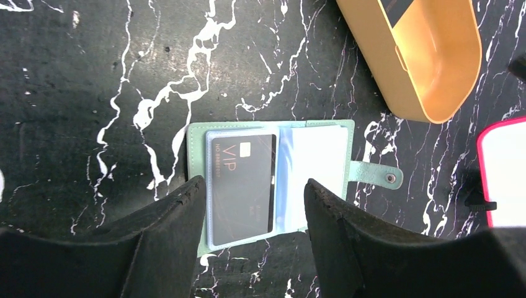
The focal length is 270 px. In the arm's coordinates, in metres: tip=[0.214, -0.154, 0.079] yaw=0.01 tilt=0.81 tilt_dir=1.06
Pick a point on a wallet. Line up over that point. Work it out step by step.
Wallet: pixel (298, 149)
Where the gripper would land: (220, 163)
Error right in the image ≈ 0.068 m
Error up in the image ≈ 0.005 m
Image right, in the arm's axes = (cos(yaw), sin(yaw)) = (cos(0.01), sin(0.01)) = (1.000, 0.010)
Image up, in the arm's axes = (-sin(yaw), cos(yaw)) = (-0.010, 1.000)
Move = error right × image right + error up × image up = 0.068 × (1.000, 0.010) + 0.005 × (-0.010, 1.000) = (0.068, 0.006) m
New position = tip + move = (0.214, -0.154) + (0.068, 0.006) = (0.282, -0.148) m
Length of the move = √(0.068² + 0.006²) = 0.068 m
Lined up before moving (within 0.02 m)? 0.068 ≥ 0.02, so no
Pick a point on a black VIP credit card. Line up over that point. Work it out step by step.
Black VIP credit card: pixel (244, 154)
Where the gripper would land: (220, 163)
Error right in the image ≈ 0.019 m
Error up in the image ≈ 0.005 m
Image right, in the arm's axes = (cos(yaw), sin(yaw)) = (cos(0.01), sin(0.01)) = (1.000, 0.010)
Image up, in the arm's axes = (-sin(yaw), cos(yaw)) = (-0.010, 1.000)
Move = error right × image right + error up × image up = 0.019 × (1.000, 0.010) + 0.005 × (-0.010, 1.000) = (0.019, 0.005) m
New position = tip + move = (0.214, -0.154) + (0.019, 0.005) = (0.233, -0.149) m
Length of the move = √(0.019² + 0.005²) = 0.01965 m
Lined up before moving (within 0.02 m)? 0.01965 < 0.02, so yes
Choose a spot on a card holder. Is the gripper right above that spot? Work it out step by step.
Card holder: pixel (380, 175)
Where the gripper would land: (220, 163)
Error right in the image ≈ 0.159 m
Error up in the image ≈ -0.027 m
Image right, in the arm's axes = (cos(yaw), sin(yaw)) = (cos(0.01), sin(0.01)) = (1.000, 0.010)
Image up, in the arm's axes = (-sin(yaw), cos(yaw)) = (-0.010, 1.000)
Move = error right × image right + error up × image up = 0.159 × (1.000, 0.010) + (-0.027) × (-0.010, 1.000) = (0.159, -0.025) m
New position = tip + move = (0.214, -0.154) + (0.159, -0.025) = (0.373, -0.179) m
Length of the move = √(0.159² + (-0.025)²) = 0.161 m
Lined up (within 0.02 m)? 0.161 ≥ 0.02, so no
